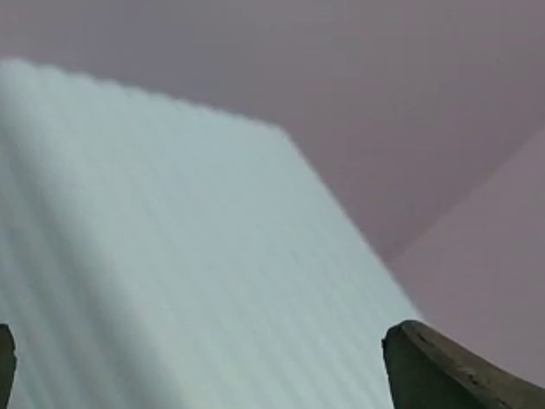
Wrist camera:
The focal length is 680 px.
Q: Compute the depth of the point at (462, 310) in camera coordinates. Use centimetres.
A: About 102.7 centimetres
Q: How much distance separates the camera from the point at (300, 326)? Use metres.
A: About 0.487 metres
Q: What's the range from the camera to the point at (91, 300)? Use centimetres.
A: About 38.8 centimetres
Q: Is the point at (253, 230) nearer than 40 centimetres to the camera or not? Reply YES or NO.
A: NO
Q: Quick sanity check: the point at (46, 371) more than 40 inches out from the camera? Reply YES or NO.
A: NO
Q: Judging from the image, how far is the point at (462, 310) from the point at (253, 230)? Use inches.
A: About 23.2 inches
